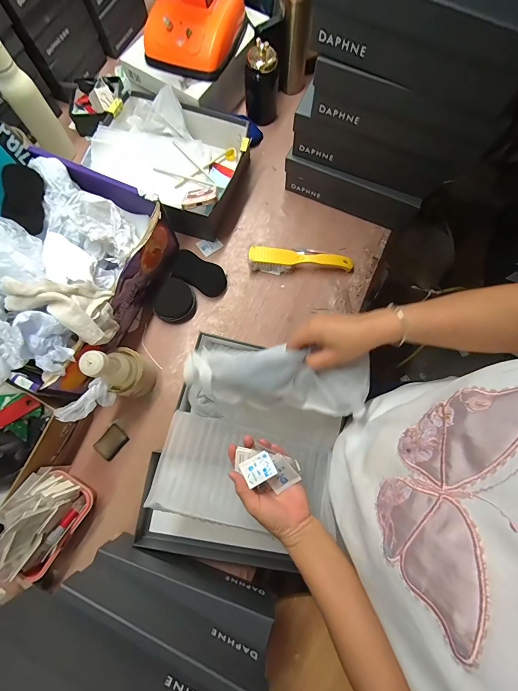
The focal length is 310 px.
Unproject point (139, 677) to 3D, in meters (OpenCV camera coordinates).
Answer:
(-0.134, 0.374, 0.354)

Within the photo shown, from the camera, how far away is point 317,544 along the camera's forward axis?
1.314ft

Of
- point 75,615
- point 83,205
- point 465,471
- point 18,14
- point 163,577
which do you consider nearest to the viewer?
point 465,471

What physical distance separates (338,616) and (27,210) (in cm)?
77.6

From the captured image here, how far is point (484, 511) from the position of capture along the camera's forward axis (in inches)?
8.64

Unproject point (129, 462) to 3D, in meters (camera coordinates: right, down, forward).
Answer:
(-0.260, 0.235, 0.629)

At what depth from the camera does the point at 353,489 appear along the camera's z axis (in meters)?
0.383

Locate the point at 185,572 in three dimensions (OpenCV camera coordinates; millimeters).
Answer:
(-122, 375, 520)

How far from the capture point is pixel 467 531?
0.222m

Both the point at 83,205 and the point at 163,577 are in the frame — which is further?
the point at 83,205

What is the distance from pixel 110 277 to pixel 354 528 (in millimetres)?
561

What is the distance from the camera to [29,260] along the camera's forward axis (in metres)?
0.523

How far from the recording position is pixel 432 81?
433 millimetres

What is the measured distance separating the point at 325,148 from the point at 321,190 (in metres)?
0.096

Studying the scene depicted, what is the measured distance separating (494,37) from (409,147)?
0.581ft

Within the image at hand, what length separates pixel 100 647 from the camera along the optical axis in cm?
36.4

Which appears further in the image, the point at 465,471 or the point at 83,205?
the point at 83,205

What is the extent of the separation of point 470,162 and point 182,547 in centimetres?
84.2

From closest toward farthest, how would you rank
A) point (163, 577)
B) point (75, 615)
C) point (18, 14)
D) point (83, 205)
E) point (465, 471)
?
point (465, 471), point (75, 615), point (163, 577), point (83, 205), point (18, 14)

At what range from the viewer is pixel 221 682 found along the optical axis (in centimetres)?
38.7

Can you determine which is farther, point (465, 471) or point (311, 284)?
point (311, 284)

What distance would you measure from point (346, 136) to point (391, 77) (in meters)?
0.121

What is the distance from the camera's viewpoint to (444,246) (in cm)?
116.3
